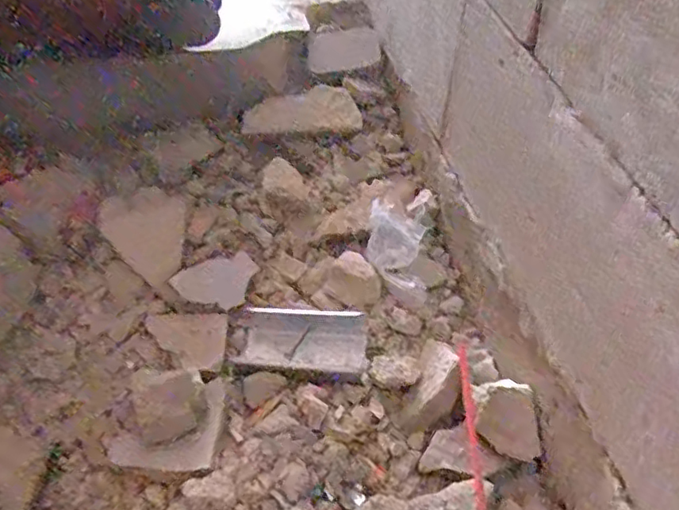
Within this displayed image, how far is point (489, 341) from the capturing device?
27.54 inches

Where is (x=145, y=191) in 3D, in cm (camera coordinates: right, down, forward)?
(-25.4, -8.3, 82.1)

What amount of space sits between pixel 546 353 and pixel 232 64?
57.6cm

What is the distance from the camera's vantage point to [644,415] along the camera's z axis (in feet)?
1.464

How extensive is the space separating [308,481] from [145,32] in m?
0.550

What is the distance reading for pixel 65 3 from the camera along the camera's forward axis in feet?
2.059

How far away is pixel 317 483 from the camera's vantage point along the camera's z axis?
62.1cm

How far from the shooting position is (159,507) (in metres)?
0.608

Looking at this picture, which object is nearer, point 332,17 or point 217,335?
point 217,335

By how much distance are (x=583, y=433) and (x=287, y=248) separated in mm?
447

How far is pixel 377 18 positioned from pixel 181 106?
0.341 m

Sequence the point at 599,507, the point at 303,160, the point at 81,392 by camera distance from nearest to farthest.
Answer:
1. the point at 599,507
2. the point at 81,392
3. the point at 303,160

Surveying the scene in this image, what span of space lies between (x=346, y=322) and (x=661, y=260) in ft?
1.313

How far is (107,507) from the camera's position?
1.993 ft

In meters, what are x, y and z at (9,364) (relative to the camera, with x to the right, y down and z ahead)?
(-0.367, 0.121, 0.701)

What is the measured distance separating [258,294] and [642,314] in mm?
456

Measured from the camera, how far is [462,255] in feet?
2.524

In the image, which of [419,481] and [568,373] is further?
[419,481]

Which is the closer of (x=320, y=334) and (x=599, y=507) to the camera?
(x=599, y=507)

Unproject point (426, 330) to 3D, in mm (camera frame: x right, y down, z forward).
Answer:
(104, 91, 738)

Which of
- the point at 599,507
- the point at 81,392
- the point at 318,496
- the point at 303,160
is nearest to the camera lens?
the point at 599,507

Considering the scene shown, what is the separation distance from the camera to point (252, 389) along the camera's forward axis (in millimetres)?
684

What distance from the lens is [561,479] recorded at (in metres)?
0.581
